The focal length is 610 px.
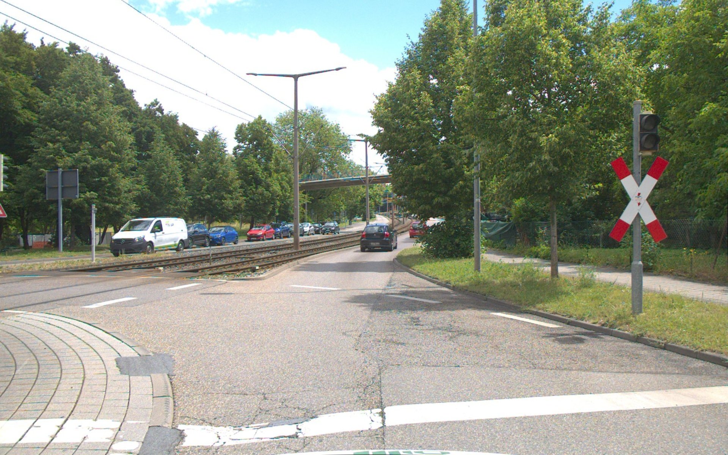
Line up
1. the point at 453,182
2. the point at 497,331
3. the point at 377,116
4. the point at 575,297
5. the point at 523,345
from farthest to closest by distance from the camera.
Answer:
the point at 453,182
the point at 377,116
the point at 575,297
the point at 497,331
the point at 523,345

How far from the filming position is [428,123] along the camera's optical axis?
21.0m

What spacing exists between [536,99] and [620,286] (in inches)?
183

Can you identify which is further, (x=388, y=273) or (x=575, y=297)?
(x=388, y=273)

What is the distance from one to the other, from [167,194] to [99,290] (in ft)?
108

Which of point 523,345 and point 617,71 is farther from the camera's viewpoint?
point 617,71

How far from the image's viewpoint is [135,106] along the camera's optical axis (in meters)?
54.2

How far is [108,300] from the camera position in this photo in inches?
467

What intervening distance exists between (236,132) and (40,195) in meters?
32.7

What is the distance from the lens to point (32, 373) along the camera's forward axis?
19.4 ft

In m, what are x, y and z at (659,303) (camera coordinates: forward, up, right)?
(9.75, -1.21, 4.62)

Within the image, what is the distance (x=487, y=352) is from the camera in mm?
7600

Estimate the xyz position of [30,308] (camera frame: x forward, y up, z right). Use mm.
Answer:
(11050, -1449, -6127)

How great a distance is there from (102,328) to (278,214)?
6141 cm

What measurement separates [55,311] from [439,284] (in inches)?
353

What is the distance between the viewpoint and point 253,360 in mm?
7012

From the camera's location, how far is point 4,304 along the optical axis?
11.5m

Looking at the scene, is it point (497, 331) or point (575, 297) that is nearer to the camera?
point (497, 331)

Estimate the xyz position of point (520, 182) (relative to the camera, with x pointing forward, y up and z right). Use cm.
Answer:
(1266, 82, 311)

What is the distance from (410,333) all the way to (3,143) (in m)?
39.3

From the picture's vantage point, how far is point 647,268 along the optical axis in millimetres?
15543

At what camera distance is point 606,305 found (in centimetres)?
998

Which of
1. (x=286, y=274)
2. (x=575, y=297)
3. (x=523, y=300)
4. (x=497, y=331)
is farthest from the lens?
(x=286, y=274)
